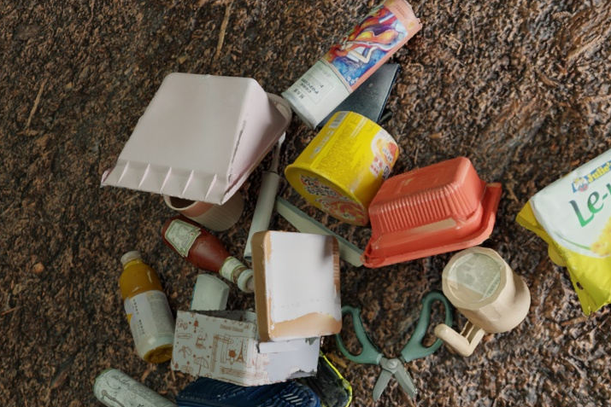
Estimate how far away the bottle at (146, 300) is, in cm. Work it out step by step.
Edges: (130, 251), (162, 362)
Physical size ≈ 18.3 cm
Apparent size = √((162 - 130)² + (362 - 251)²) = 116 px
Focal length ≈ 780 px
Depth = focal length × physical size / apparent size = 780 × 18.3 / 116 = 123.1 cm
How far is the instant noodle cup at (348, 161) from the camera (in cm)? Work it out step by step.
Edges: (368, 118), (319, 209)
Physical size ≈ 14.3 cm
Apparent size = √((368 - 319)² + (209 - 118)²) = 103 px
Depth = focal length × physical size / apparent size = 780 × 14.3 / 103 = 108.3 cm
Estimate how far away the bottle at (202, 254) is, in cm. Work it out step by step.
Edges: (163, 227), (254, 288)
Physical size ≈ 16.8 cm
Apparent size = √((254 - 163)² + (288 - 227)²) = 110 px
Depth = focal length × physical size / apparent size = 780 × 16.8 / 110 = 119.1 cm
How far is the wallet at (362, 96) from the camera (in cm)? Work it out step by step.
Edges: (334, 113), (390, 62)
Physical size ≈ 11.2 cm
Apparent size = √((390 - 334)² + (113 - 62)²) = 76 px
Depth = focal length × physical size / apparent size = 780 × 11.2 / 76 = 114.9 cm
